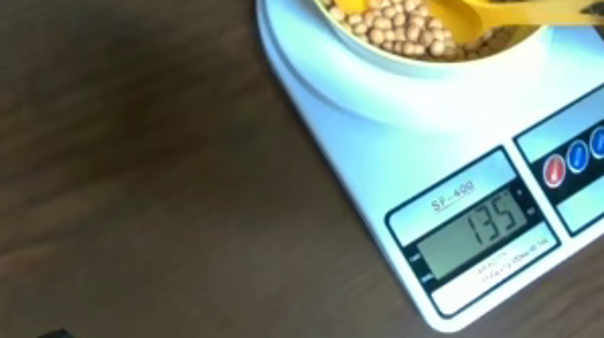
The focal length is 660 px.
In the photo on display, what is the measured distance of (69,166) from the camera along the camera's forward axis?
332 mm

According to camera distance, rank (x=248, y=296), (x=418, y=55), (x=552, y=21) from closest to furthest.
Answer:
(x=552, y=21) → (x=418, y=55) → (x=248, y=296)

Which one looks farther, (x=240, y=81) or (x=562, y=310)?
(x=240, y=81)

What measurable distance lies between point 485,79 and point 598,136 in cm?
6.8

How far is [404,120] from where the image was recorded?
29.6cm

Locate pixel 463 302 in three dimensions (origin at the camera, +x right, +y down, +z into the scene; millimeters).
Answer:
(73, 60, 291)

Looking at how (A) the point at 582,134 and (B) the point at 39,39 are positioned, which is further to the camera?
(B) the point at 39,39

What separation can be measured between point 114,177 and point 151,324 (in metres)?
0.072

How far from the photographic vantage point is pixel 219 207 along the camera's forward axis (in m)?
0.324

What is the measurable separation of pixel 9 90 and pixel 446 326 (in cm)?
23.7

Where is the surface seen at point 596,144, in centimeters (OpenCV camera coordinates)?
(14.4, -1.2, 30.4)

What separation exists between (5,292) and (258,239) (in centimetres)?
11.2

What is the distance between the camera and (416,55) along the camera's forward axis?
11.40 inches

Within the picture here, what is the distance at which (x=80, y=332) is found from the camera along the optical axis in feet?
1.025

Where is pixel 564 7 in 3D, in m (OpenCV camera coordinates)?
(0.097, -0.060, 0.230)

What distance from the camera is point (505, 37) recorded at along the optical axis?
0.275 m

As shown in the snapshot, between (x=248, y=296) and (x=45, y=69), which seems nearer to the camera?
(x=248, y=296)

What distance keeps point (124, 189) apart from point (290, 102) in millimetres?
88

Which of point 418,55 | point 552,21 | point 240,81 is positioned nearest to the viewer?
point 552,21

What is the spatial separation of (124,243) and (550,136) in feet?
0.675

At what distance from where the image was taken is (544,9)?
0.765 feet

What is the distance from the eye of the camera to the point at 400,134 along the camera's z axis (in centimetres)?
30.4

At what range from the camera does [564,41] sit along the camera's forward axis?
0.313 m
